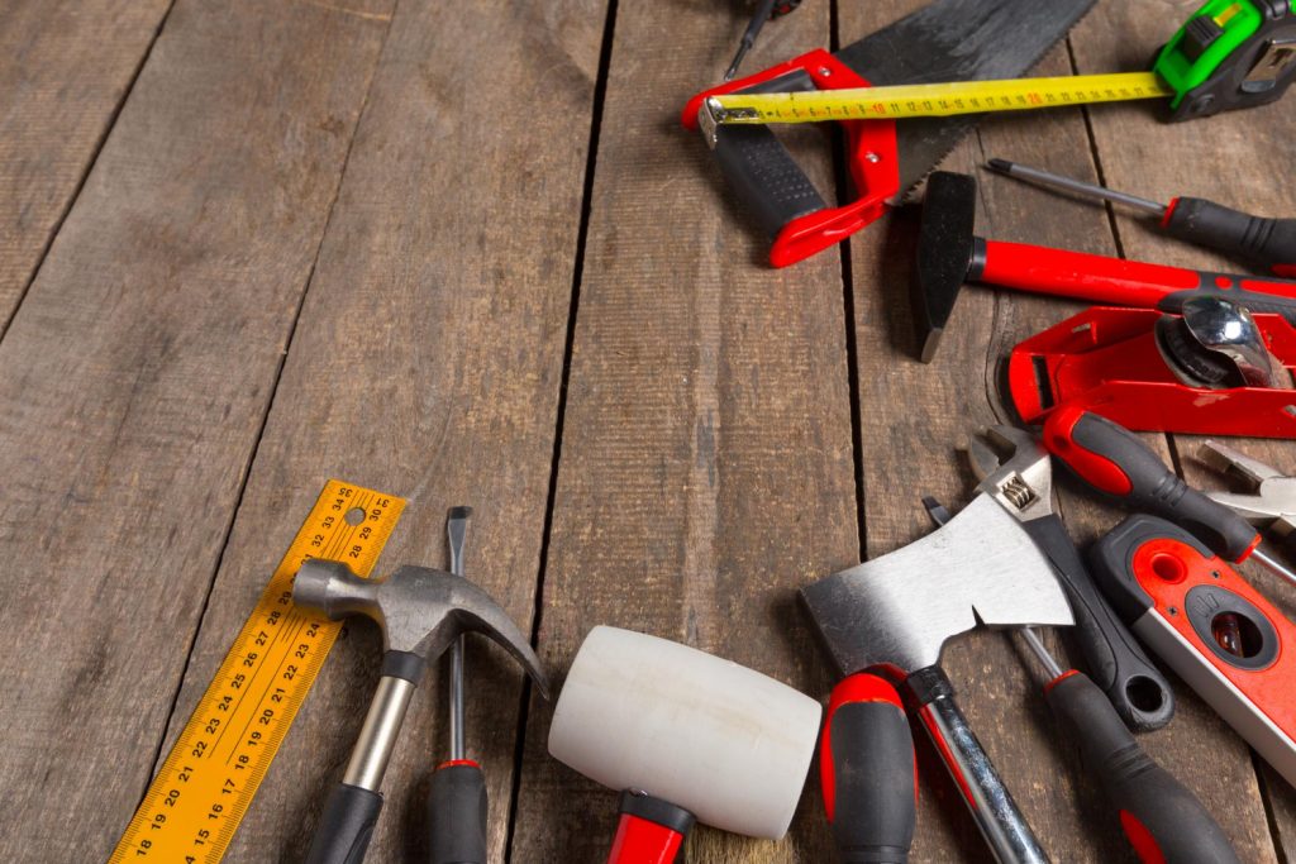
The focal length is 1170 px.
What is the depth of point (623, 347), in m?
0.596
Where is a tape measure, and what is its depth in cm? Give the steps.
Pixel: (934, 100)
Edges: (709, 111), (1172, 89)
Span in the image = sqrt((1172 - 709)**2 + (111 - 89)**2) = 464 px
True span ~ 25.1 cm
Distance from the camera = focal length * true span / span in the image = 1170 * 25.1 / 464 = 63.3 cm
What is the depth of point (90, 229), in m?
0.624
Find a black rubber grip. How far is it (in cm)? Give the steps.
Pixel: (1108, 638)
Edges: (1039, 519), (1158, 728)
Span in the image = sqrt((1158 - 1039)**2 + (728 - 519)**2) = 241 px
True span ~ 10.2 cm
Distance from the camera = focal length * true span / span in the image = 1170 * 10.2 / 241 = 49.5 cm
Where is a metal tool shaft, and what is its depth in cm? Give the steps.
Pixel: (456, 649)
Edges: (456, 506), (456, 760)
Span in the image = 760 - 506 = 254 px
True span ~ 11.4 cm
Distance from the camera = focal length * true span / span in the image = 1170 * 11.4 / 254 = 52.5 cm
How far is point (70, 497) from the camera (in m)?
0.547
